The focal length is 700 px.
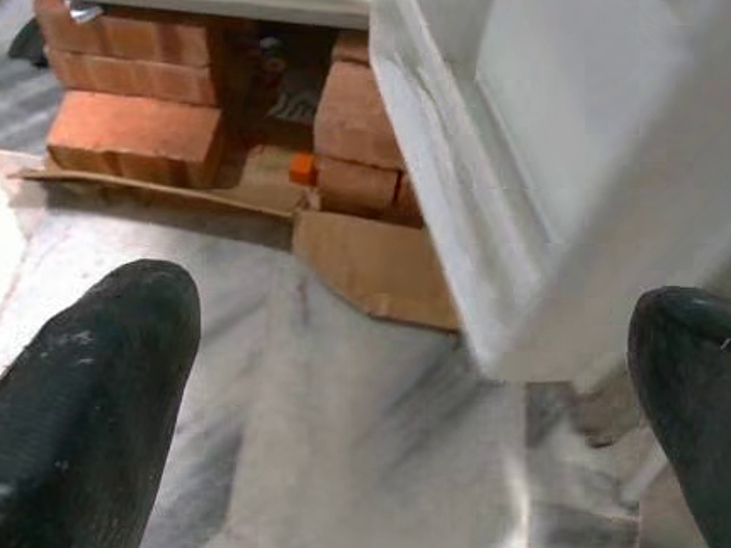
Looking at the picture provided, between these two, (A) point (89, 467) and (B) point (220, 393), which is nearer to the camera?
(A) point (89, 467)

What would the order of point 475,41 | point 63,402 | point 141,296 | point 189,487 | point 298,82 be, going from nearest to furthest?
1. point 63,402
2. point 141,296
3. point 475,41
4. point 189,487
5. point 298,82

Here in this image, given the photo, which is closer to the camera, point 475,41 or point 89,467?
point 89,467

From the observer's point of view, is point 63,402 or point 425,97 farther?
point 425,97

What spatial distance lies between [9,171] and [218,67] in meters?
0.31

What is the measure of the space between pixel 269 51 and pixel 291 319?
40.9cm

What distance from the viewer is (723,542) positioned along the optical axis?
3.08 inches

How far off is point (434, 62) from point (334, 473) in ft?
1.42

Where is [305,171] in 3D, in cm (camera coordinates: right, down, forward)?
(-7.7, -13.0, 88.3)

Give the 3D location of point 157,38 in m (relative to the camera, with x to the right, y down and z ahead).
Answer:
(-0.239, -0.270, 0.795)

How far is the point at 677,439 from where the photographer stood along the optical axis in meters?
0.09

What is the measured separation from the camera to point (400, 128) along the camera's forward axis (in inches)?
23.13

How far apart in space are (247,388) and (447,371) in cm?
22.6

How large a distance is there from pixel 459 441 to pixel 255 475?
0.22m

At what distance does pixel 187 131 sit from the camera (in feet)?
2.79

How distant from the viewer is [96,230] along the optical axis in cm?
85.6

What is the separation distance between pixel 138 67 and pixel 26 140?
0.20 m

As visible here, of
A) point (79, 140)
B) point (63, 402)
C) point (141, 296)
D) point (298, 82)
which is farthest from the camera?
point (298, 82)

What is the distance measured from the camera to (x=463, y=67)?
537 mm

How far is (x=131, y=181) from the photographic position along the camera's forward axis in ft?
2.68

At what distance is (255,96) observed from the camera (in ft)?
3.12

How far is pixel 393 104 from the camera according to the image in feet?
1.95

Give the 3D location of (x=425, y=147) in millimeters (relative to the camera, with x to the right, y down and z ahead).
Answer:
(49, -103, 565)
